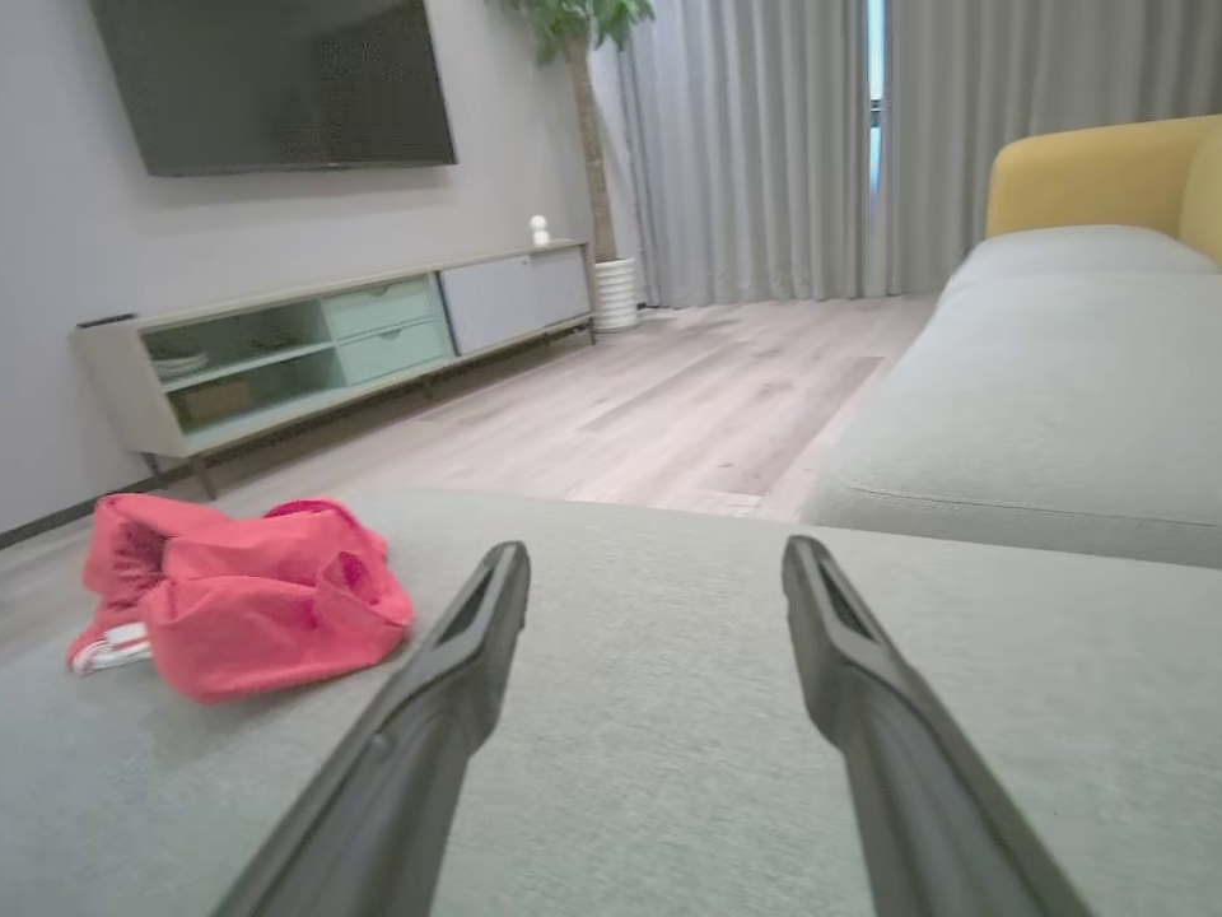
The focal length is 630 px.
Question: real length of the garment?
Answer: 181 mm

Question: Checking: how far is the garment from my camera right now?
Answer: 304 mm

